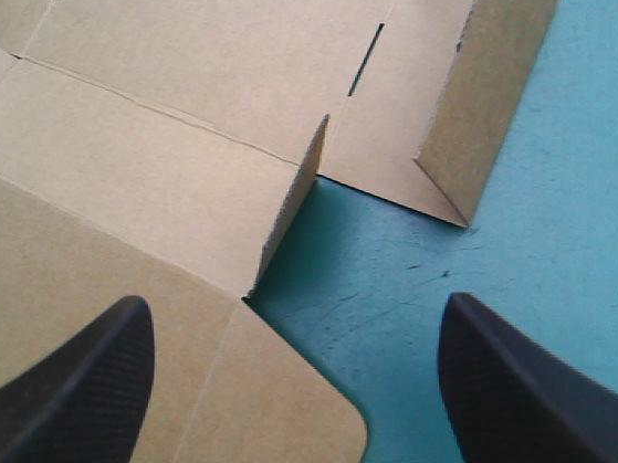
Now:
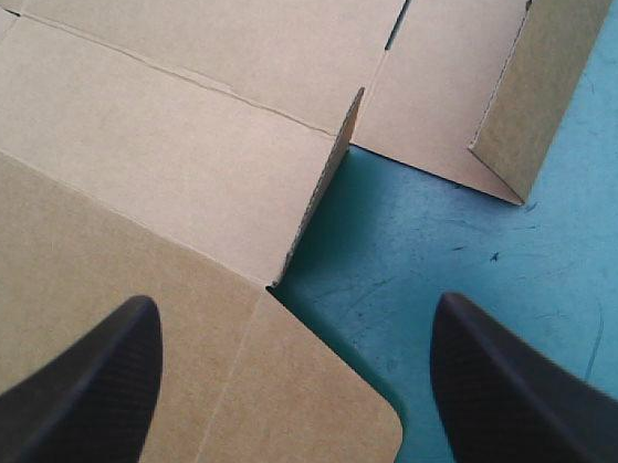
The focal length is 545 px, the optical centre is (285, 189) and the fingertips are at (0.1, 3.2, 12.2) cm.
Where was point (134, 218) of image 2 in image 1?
[120, 236]
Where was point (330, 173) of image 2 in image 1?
[299, 195]
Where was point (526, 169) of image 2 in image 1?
[467, 192]
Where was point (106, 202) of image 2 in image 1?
[95, 222]
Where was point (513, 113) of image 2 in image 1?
[451, 136]
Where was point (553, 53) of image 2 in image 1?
[483, 93]
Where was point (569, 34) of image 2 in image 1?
[497, 80]
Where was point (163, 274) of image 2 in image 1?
[145, 288]
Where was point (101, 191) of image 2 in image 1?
[90, 212]
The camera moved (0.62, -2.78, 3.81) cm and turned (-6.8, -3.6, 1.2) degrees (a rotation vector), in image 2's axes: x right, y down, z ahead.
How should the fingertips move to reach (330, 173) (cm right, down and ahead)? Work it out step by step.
Same point in image 1: (299, 195)
Lens distortion: small
With the camera's turn undone = (299, 195) rotated by (6.8, 3.6, -1.2) degrees = (333, 129)
Disparity in y = 129 - 173 = -44 px
Pixels from centre = 129 - 189 = -60 px
Depth = (focal length × move down - pixels from centre × move ahead) / disparity = (545 × (-2.78) - (-60) × 3.81) / (-44) = (-1515.1 - (-228.6)) / (-44) = -1286.5 / (-44) = 29.2 cm
Right of the camera = (x - centre x) × depth / focal length = (330 - 285) × 29.2 / 545 = 2.4 cm
Down from the camera = (y - centre y) × depth / focal length = (173 - 189) × 29.2 / 545 = -0.9 cm
From the fingertips = (right, down, depth) - fingertips = (2.4, -0.9, 29.2) - (0.1, 3.2, 12.2) = (2.3, -4.1, 17.0) cm
Between the fingers? no
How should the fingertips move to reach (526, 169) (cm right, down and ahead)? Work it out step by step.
Same point in image 1: (467, 192)
Lens distortion: small
With the camera's turn undone = (467, 192) rotated by (6.8, 3.6, -1.2) degrees = (507, 122)
Disparity in y = 122 - 169 = -47 px
Pixels from centre = 122 - 189 = -67 px
Depth = (focal length × move down - pixels from centre × move ahead) / disparity = (545 × (-2.78) - (-67) × 3.81) / (-47) = (-1515.1 - (-255.27)) / (-47) = -1259.83 / (-47) = 26.8 cm
Right of the camera = (x - centre x) × depth / focal length = (526 - 285) × 26.8 / 545 = 11.9 cm
Down from the camera = (y - centre y) × depth / focal length = (169 - 189) × 26.8 / 545 = -1.0 cm
From the fingertips = (right, down, depth) - fingertips = (11.9, -1.0, 26.8) - (0.1, 3.2, 12.2) = (11.8, -4.2, 14.6) cm
Between the fingers? no
